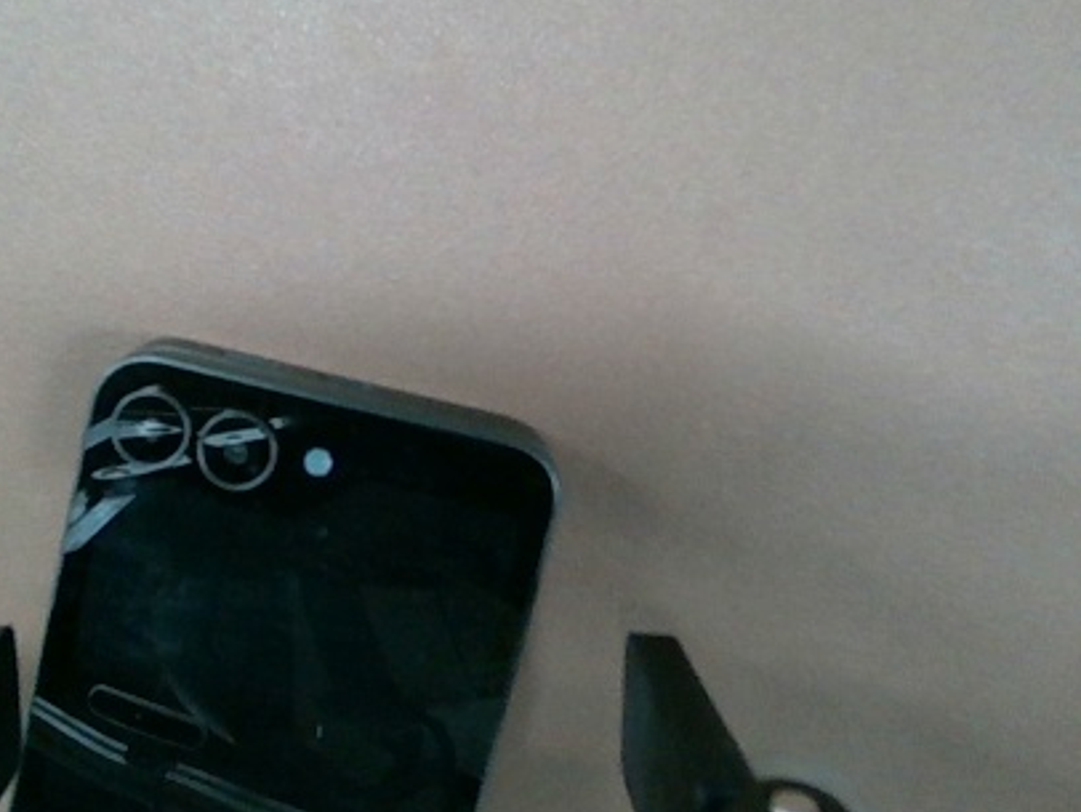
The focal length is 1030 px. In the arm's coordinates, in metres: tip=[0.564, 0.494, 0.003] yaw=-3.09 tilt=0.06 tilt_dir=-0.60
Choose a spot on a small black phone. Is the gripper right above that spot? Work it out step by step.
Small black phone: pixel (283, 637)
Going straight down, the gripper lands at: (330, 658)
Gap right in the picture ≈ -0.006 m
Gap up in the picture ≈ 0.007 m
Picture right, in the arm's axes = (cos(yaw), sin(yaw)) = (cos(-3.09), sin(-3.09)) = (-0.999, -0.052)
Picture up, in the arm's axes = (-sin(yaw), cos(yaw)) = (0.052, -0.999)
Move = gap right × picture right + gap up × picture up = -0.006 × (-0.999, -0.052) + 0.007 × (0.052, -0.999) = (0.006, -0.007) m
New position = tip + move = (0.564, 0.494) + (0.006, -0.007) = (0.570, 0.487) m
Length of the move = √(0.006² + (-0.007)²) = 0.009 m
Lined up (within 0.02 m)? 0.009 < 0.02, so yes
